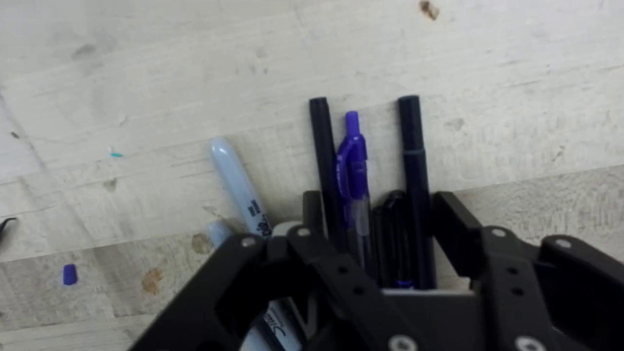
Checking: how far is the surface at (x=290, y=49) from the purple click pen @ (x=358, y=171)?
6.0 cm
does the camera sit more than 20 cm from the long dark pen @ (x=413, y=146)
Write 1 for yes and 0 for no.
0
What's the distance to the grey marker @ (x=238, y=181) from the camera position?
16.7 cm
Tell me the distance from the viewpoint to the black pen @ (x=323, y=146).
16.0 cm
